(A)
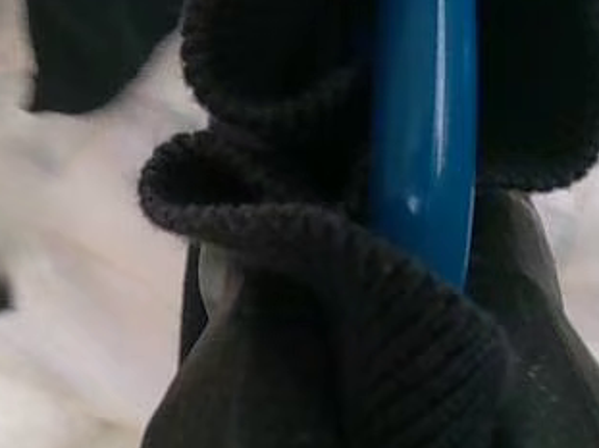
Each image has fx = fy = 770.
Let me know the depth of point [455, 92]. Point [455, 92] sits about 7 centimeters away.
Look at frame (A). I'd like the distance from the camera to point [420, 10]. 7 centimeters from the camera.
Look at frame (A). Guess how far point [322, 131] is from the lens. I'd say 7 centimeters.
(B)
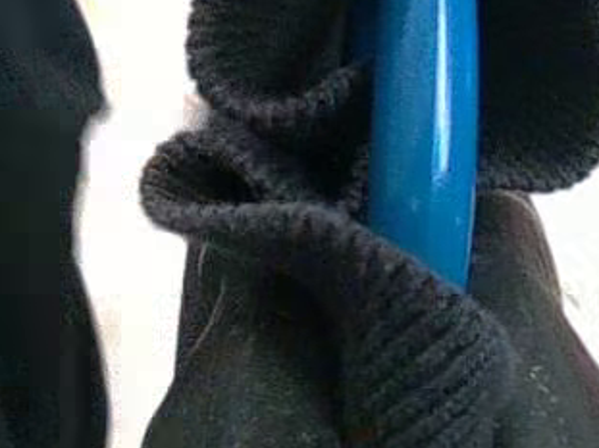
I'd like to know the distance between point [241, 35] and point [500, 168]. Just about 3 centimeters.
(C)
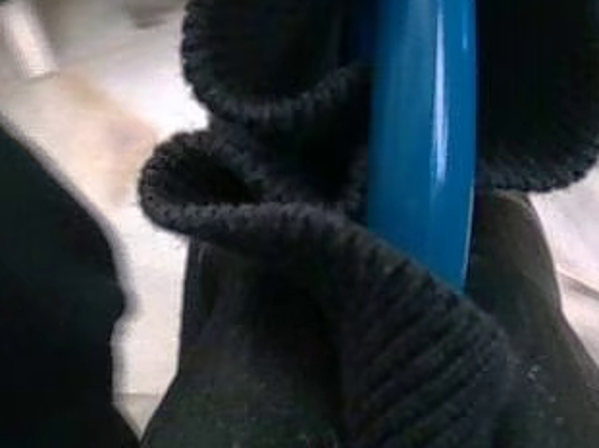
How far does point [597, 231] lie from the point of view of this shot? 87 centimeters.
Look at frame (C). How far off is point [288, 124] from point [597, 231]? I get 87 centimeters.
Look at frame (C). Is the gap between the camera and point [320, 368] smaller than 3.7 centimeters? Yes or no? No.
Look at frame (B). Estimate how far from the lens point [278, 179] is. It's roughly 7 centimeters from the lens.
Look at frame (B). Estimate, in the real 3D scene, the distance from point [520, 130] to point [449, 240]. My estimate is 2 centimeters.
